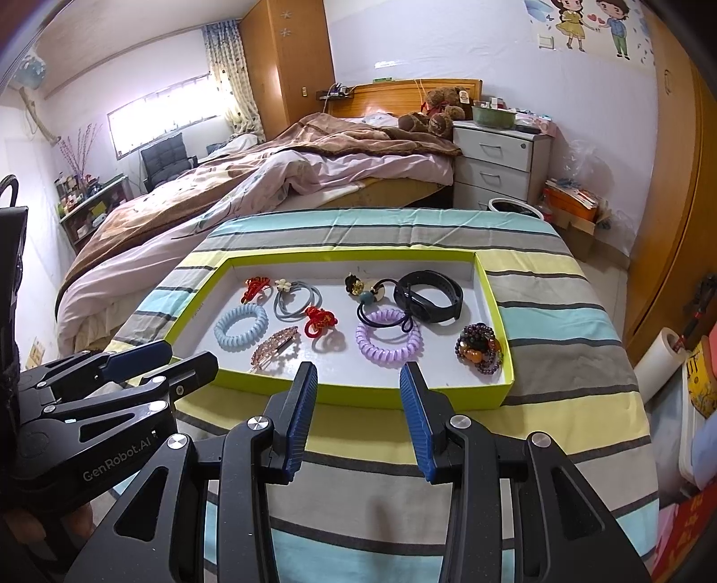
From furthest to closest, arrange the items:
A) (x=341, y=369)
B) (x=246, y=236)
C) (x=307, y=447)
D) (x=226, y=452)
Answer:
(x=246, y=236)
(x=341, y=369)
(x=307, y=447)
(x=226, y=452)

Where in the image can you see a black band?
(429, 295)

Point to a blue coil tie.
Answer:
[240,326]

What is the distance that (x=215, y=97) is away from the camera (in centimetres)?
199.6

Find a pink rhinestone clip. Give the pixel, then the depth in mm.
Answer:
(274, 341), 231 mm

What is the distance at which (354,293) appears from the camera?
0.263 meters

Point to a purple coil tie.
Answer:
(388,341)

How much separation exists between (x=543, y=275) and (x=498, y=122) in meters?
1.052

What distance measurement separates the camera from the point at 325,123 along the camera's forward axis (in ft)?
5.884

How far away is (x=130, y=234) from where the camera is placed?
618 mm

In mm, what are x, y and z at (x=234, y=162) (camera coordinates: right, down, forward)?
(-836, -951, 1592)

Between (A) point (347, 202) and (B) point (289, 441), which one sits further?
(A) point (347, 202)

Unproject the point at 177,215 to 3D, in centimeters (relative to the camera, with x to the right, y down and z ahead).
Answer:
(-58.2, -27.9, 73.1)

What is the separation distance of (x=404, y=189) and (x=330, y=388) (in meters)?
1.072

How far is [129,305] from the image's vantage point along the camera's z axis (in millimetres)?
555

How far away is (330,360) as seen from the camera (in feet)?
0.704

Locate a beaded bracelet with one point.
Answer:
(479, 349)

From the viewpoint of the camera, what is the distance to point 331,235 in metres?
0.377

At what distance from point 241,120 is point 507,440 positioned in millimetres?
3116

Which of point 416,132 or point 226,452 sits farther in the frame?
point 416,132

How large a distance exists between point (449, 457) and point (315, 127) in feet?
7.146

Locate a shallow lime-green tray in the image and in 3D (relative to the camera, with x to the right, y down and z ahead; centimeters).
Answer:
[498, 314], at (10.6, 1.0, 18.7)

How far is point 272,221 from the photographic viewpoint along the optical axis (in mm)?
444
